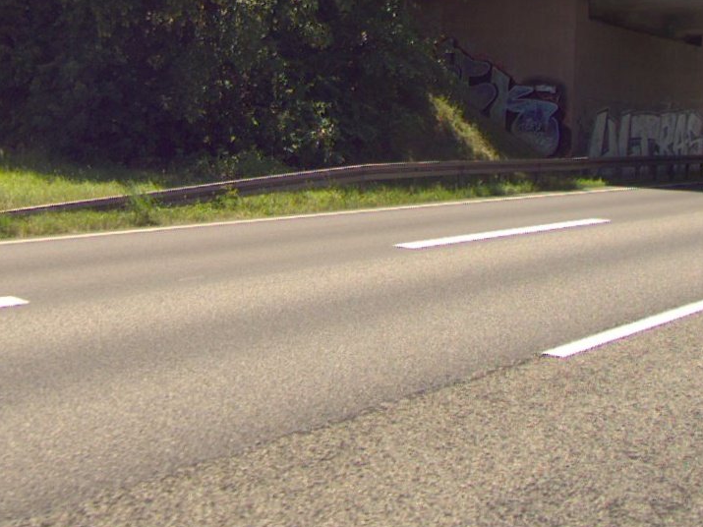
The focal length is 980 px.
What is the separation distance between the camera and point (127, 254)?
10.8 m

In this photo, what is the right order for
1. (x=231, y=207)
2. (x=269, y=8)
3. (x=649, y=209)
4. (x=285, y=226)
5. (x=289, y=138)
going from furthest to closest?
(x=269, y=8)
(x=289, y=138)
(x=649, y=209)
(x=231, y=207)
(x=285, y=226)

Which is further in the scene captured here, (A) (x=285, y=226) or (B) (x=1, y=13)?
(B) (x=1, y=13)

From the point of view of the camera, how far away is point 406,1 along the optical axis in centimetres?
3158

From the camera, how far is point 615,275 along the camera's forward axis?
35.2 ft

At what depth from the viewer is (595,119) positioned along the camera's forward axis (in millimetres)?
33092

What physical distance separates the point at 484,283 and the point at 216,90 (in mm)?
15566

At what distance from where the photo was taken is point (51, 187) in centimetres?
1729

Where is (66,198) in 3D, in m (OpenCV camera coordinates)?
(-4.90, -1.03, 16.48)

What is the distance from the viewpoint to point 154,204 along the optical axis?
14.7 metres

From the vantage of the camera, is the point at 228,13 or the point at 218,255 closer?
the point at 218,255

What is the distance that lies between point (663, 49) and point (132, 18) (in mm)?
21284

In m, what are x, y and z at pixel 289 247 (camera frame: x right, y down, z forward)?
(-0.75, -0.18, 11.92)

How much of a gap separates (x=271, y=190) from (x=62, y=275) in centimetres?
916

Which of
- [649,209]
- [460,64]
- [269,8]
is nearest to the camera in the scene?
[649,209]

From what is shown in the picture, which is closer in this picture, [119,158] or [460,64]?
[119,158]

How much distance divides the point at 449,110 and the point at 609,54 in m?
5.74

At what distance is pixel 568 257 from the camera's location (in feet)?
39.3

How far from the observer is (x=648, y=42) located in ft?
118

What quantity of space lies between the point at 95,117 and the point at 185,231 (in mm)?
11906

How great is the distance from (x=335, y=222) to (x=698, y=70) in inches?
1147

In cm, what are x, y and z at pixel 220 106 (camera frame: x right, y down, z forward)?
(-337, -391, 2549)

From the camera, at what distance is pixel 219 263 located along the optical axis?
10.4m
